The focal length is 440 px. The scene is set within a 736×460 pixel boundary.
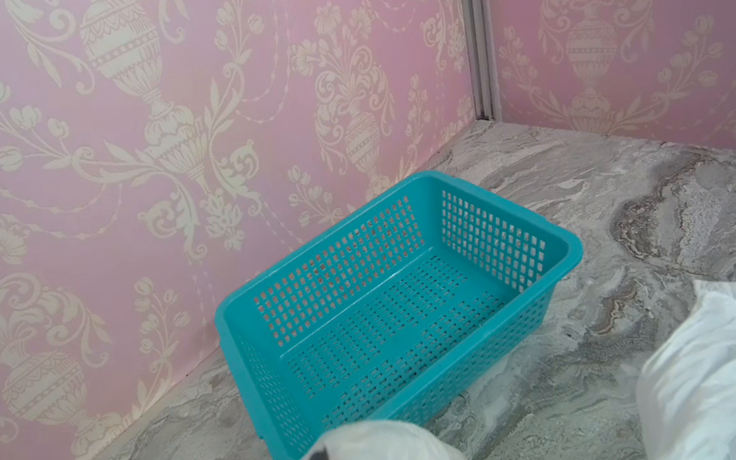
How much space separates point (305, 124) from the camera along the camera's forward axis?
0.679 m

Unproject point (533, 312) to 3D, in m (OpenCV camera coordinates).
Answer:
(0.177, 0.083, 0.489)

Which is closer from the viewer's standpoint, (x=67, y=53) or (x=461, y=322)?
(x=67, y=53)

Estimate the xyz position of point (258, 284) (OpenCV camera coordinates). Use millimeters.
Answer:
(-145, 66, 567)

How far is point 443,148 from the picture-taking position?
90.5cm

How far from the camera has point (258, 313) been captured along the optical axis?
22.35 inches

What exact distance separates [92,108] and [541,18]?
2.438 feet

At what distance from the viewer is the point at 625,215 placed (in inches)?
24.49

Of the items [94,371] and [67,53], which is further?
[94,371]

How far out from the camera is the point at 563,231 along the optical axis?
48.6 cm

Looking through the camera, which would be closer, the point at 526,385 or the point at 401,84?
the point at 526,385

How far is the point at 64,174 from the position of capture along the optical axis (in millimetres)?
471

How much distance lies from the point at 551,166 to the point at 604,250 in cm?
21.0

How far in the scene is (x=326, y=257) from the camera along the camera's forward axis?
0.596 meters

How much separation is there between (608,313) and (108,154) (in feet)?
1.979

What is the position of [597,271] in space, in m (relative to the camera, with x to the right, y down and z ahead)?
(0.281, 0.048, 0.564)

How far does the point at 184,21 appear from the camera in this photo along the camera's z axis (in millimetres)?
517

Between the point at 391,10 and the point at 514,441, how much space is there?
625 millimetres

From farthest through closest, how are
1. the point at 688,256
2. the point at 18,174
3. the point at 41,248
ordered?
the point at 688,256
the point at 41,248
the point at 18,174

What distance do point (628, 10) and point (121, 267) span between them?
2.720ft

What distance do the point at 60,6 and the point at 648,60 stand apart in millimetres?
828

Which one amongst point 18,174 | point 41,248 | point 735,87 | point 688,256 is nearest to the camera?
point 18,174

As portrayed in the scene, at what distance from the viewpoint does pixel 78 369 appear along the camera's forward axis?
1.757 ft
